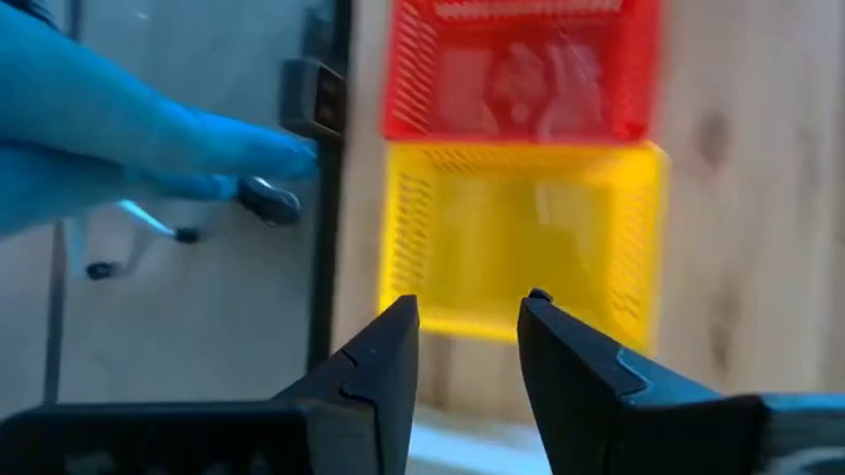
My hand camera: how far up or down to the red basket at pixel (515, 70) from my aim?
A) down 61 mm B) up 61 mm
=> B
What's the sideways correction so the jaws line up with the yellow basket at pixel (515, 218)?
A) right 45 mm B) left 45 mm
=> A
What's the forward offset of the red basket at pixel (515, 70) from the fingertips along the tool axis?
A) 462 mm B) 212 mm C) 313 mm
=> B
Looking at the image, how far left or right of the fingertips is the red basket at pixel (515, 70)?
A) right 45 mm B) left 45 mm
=> A
